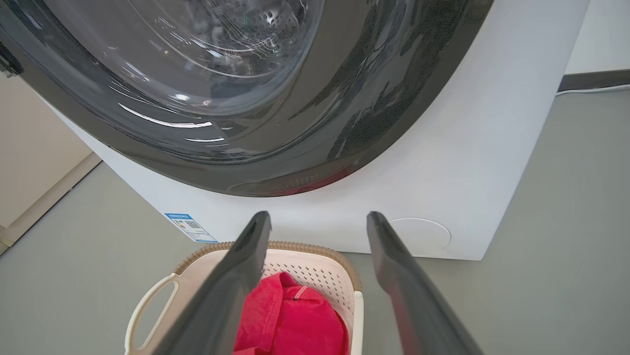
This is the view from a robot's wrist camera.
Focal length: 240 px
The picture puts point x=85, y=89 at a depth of 27 cm.
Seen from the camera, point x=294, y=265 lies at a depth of 38 cm.
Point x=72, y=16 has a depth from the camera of 23 cm.
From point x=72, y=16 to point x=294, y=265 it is 39 cm.
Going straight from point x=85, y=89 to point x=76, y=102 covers 3 cm.
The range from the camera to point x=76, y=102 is 29 cm.
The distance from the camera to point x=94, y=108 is 29 cm.
